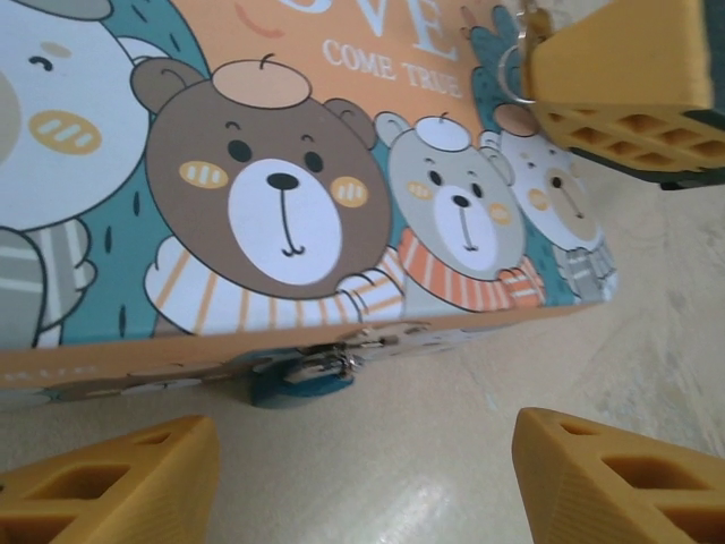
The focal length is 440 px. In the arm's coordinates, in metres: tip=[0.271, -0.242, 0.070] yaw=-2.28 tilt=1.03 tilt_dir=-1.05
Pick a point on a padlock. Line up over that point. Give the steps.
Padlock: at (297, 382)
Going straight down, the gripper lands at: (273, 451)
Gap right in the image ≈ -0.005 m, after correcting for the viewing angle (in raw pixels, the point is right of the landing spot)
Gap up in the image ≈ 0.014 m
Image right, in the arm's axes = (cos(yaw), sin(yaw)) = (cos(-2.28), sin(-2.28)) = (-0.651, -0.759)
Image up, in the arm's axes = (-sin(yaw), cos(yaw)) = (0.759, -0.651)
Move = gap right · image right + gap up · image up = -0.005 · (-0.651, -0.759) + 0.014 · (0.759, -0.651) = (0.014, -0.005) m
New position = tip + move = (0.271, -0.242) + (0.014, -0.005) = (0.285, -0.247) m
Length of the move = √(0.014² + (-0.005)²) = 0.015 m
Lined up to begin with (within 0.02 m)? 0.015 < 0.02, so yes
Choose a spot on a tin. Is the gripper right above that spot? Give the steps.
Tin: at (373, 169)
Going straight down, the gripper lands at: (273, 451)
Gap right in the image ≈ -0.009 m, after correcting for the viewing angle (in raw pixels, the point is right of the landing spot)
Gap up in the image ≈ 0.053 m
Image right, in the arm's axes = (cos(yaw), sin(yaw)) = (cos(-2.28), sin(-2.28)) = (-0.651, -0.759)
Image up, in the arm's axes = (-sin(yaw), cos(yaw)) = (0.759, -0.651)
Move = gap right · image right + gap up · image up = -0.009 · (-0.651, -0.759) + 0.053 · (0.759, -0.651) = (0.046, -0.028) m
New position = tip + move = (0.271, -0.242) + (0.046, -0.028) = (0.317, -0.270) m
Length of the move = √(0.046² + (-0.028)²) = 0.054 m
Lined up (within 0.02 m)? 0.054 ≥ 0.02, so no
